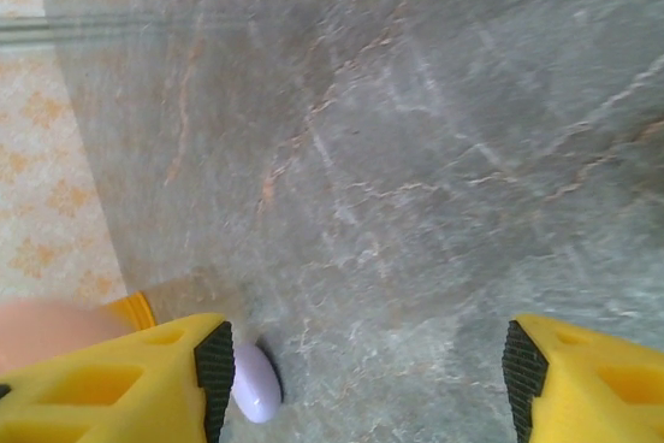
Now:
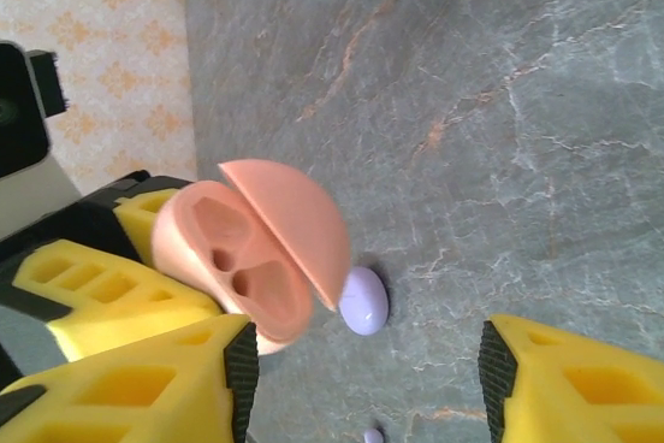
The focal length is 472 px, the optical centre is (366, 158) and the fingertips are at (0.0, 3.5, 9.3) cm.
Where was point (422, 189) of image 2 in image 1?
[273, 252]
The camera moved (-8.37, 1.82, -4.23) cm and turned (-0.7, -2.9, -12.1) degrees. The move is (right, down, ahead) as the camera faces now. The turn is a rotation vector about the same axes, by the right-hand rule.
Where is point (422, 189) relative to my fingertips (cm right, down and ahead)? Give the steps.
Same point in image 1: (273, 252)
Lens distortion: small
Corrected for the turn = (273, 252) rotated by (0.7, 2.9, 12.1) degrees = (281, 226)
Disparity in x = 281 - 422 = -141 px
Pixels from centre = 281 - 366 = -85 px
Depth = (focal length · move right - pixels from centre · move ahead) / disparity = (472 · (-8.37) - (-85) · (-4.23)) / (-141) = (-3950.64 - 359.55) / (-141) = -4310.19 / (-141) = 30.6 cm
Right of the camera = (x - centre x) · depth / focal length = (422 - 366) · 30.6 / 472 = 3.6 cm
Down from the camera = (y - centre y) · depth / focal length = (189 - 158) · 30.6 / 472 = 2.0 cm
Offset = (right, down, depth) - fingertips = (3.6, 2.0, 30.6) - (0.0, 3.5, 9.3) = (3.6, -1.5, 21.3) cm
Between the fingers? no
